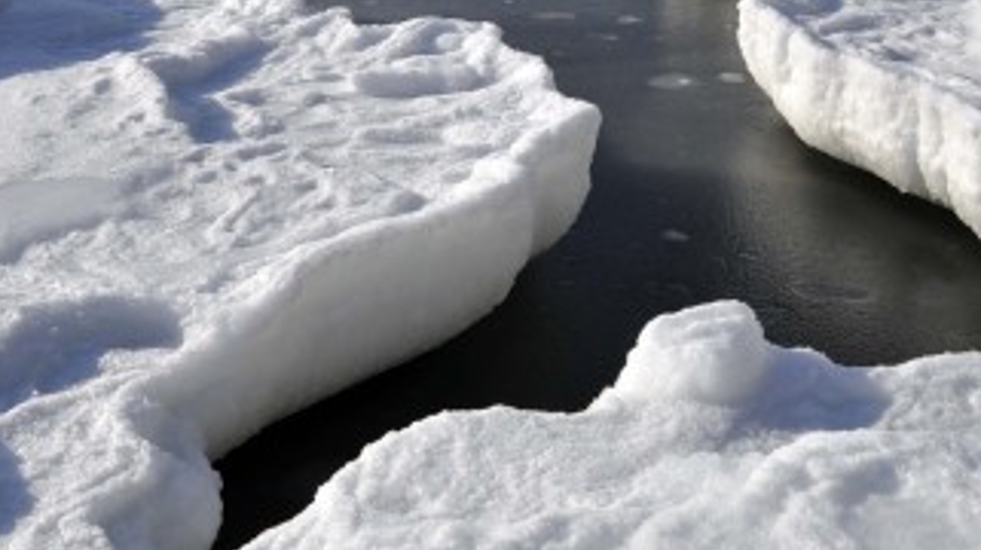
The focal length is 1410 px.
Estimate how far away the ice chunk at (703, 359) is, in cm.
323.8
